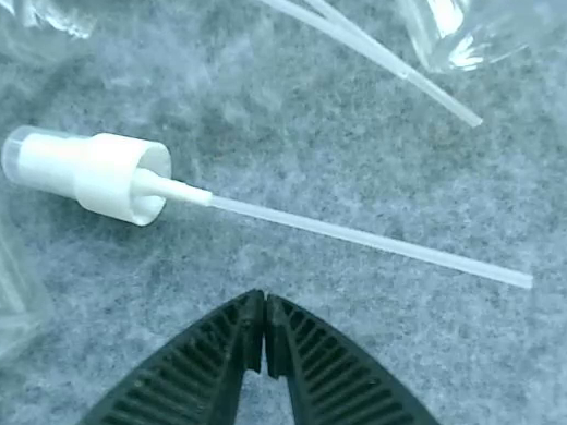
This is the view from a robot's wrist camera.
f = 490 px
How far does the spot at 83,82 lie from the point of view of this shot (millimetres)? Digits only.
154
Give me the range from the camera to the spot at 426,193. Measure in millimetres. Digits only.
136
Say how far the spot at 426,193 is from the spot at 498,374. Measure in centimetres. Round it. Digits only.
5
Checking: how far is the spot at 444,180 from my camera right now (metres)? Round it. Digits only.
0.14
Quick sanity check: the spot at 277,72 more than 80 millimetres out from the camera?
yes
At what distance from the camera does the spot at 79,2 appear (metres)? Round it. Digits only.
0.16
